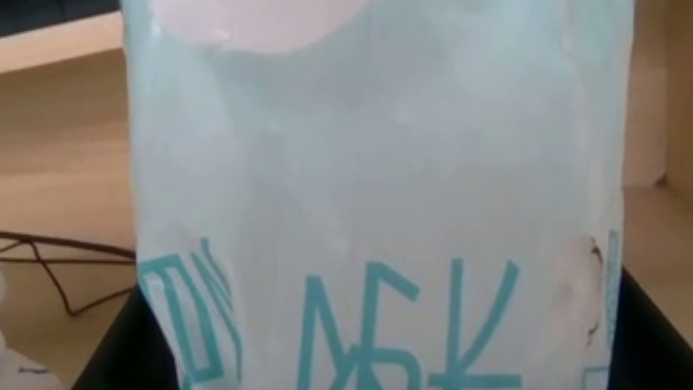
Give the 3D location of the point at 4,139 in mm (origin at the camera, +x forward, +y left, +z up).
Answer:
(469, 258, 41)

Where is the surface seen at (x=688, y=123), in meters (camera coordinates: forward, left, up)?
(0.377, -0.200, 0.041)

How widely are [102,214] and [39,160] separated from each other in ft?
0.201

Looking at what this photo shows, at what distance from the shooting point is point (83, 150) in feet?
1.531

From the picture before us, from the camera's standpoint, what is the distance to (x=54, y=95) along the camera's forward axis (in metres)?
0.451

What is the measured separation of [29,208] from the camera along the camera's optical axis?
19.33 inches

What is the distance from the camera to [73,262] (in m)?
0.479

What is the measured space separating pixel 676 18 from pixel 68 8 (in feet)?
6.386

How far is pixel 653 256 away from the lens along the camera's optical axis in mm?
352

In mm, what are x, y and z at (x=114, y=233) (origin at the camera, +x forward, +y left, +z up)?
(492, 185, -31)

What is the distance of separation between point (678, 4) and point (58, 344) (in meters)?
0.412

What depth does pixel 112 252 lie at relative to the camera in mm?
477

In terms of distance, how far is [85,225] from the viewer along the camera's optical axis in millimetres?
491

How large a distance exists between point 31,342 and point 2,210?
16.3 centimetres

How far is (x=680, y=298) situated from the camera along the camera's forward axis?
312mm

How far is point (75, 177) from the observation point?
476 mm

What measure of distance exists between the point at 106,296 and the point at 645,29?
15.19 inches
